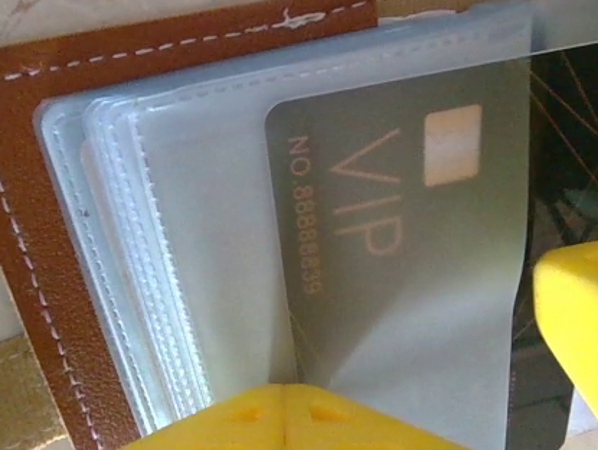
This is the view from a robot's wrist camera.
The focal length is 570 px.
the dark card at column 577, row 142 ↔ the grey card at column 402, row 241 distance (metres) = 0.03
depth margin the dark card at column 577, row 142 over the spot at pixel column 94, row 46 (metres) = 0.02
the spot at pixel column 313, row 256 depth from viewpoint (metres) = 0.08
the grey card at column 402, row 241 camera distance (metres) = 0.09
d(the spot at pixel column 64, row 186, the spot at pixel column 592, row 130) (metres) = 0.08
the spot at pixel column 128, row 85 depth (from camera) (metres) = 0.07
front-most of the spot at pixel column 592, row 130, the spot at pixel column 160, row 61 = spot at pixel column 160, row 61
